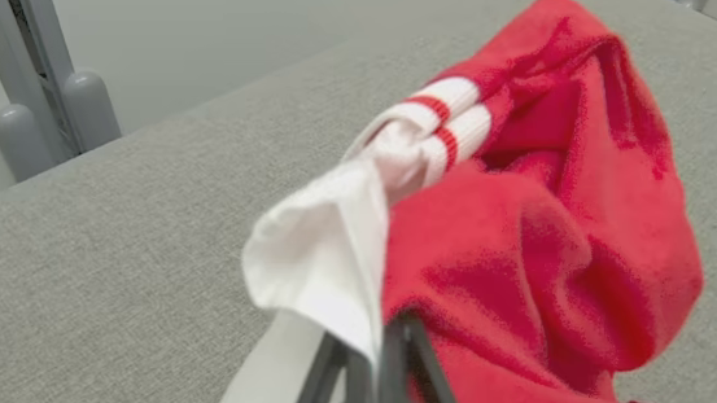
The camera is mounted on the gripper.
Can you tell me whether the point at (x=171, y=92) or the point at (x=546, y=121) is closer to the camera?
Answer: The point at (x=546, y=121) is nearer.
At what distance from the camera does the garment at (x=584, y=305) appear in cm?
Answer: I'd estimate 13 centimetres.
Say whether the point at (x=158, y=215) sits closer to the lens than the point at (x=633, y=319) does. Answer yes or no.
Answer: No
